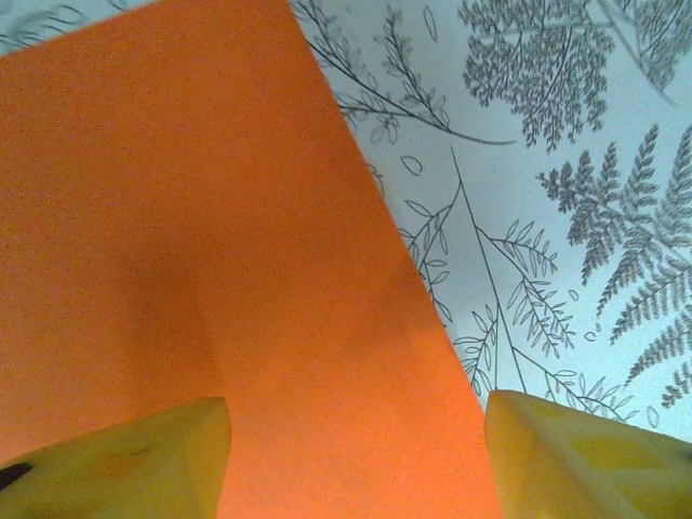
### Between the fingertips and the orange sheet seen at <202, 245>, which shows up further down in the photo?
The fingertips.

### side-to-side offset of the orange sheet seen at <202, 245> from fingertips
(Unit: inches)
1.4 in left.

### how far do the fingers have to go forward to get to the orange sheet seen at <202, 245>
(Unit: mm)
Around 21 mm.

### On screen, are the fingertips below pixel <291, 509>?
No.

